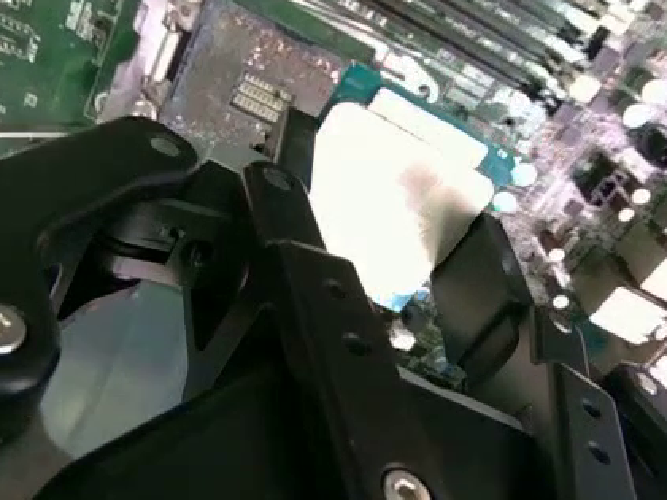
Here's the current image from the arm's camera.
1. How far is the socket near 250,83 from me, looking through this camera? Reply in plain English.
Around 0.211 m.
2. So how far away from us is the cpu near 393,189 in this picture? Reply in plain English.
It's about 0.144 m away.
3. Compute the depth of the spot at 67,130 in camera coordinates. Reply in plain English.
The camera is 0.220 m from the spot at 67,130.
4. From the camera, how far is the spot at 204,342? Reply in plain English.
That's 0.104 m.
